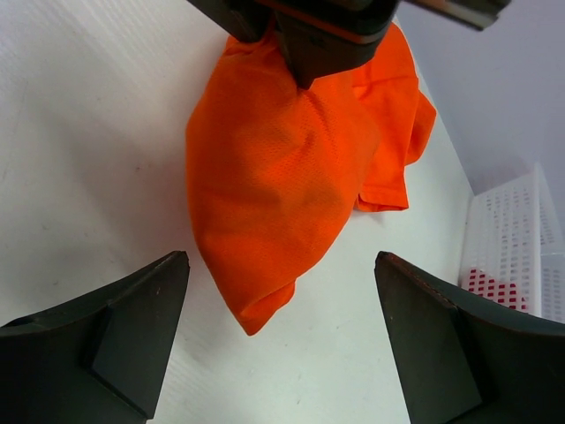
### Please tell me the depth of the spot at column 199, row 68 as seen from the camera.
0.225 meters.

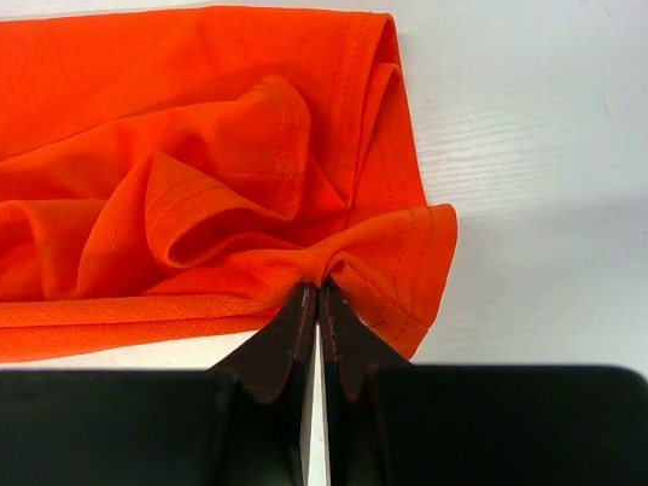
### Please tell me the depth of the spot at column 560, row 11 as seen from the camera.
0.215 meters.

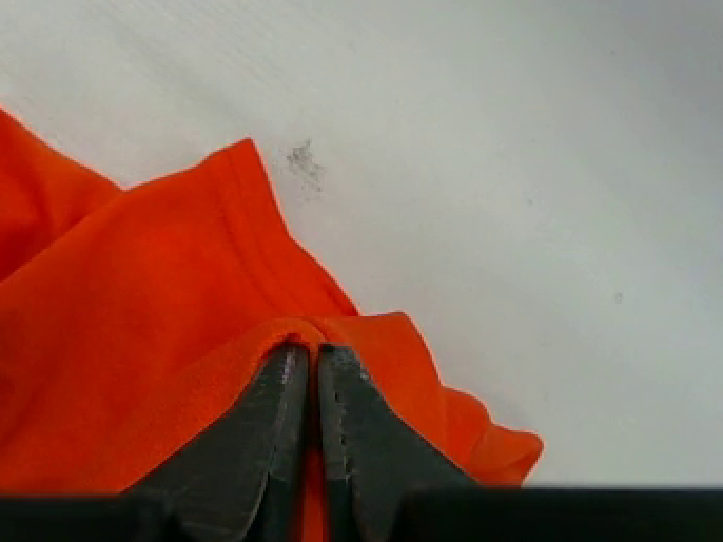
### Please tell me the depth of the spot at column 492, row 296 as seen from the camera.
0.321 meters.

